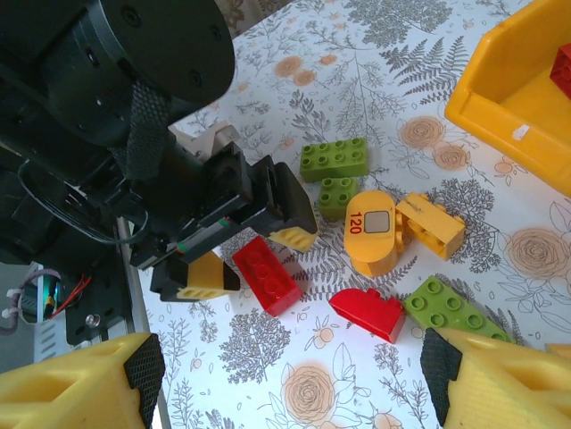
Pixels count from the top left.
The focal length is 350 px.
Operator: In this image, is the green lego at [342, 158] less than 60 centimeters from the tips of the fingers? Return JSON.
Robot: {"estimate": true}
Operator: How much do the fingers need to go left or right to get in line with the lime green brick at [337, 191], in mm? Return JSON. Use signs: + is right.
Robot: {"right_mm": 45}
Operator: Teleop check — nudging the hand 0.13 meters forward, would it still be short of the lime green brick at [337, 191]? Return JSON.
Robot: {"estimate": true}
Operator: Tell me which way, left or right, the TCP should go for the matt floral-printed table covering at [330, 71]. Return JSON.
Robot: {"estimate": "right"}
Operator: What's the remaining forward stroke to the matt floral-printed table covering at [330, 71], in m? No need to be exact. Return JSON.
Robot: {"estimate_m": 0.39}
